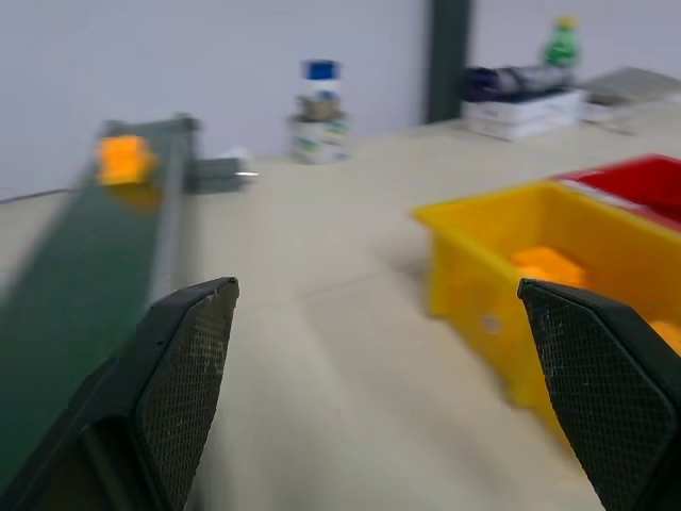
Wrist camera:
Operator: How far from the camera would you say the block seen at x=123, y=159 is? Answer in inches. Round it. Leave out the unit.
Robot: 16
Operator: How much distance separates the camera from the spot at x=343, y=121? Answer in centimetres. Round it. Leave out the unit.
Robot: 61
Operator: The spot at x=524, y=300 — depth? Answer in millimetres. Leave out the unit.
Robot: 101
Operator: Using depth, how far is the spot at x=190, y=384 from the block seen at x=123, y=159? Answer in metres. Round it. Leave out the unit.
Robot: 0.39
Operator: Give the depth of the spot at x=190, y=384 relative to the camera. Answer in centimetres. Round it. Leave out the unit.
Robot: 7
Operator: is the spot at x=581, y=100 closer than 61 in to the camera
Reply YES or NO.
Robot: YES
